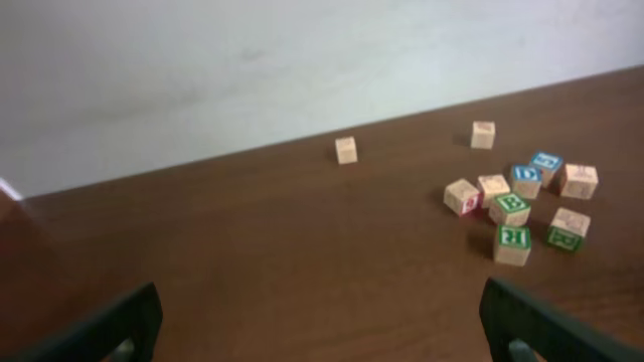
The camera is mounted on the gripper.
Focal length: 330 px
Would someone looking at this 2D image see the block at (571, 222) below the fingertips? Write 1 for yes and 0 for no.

0

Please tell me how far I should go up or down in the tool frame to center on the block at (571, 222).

12.0 cm down

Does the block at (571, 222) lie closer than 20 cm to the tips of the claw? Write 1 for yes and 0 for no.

0

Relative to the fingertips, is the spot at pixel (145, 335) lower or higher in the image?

lower

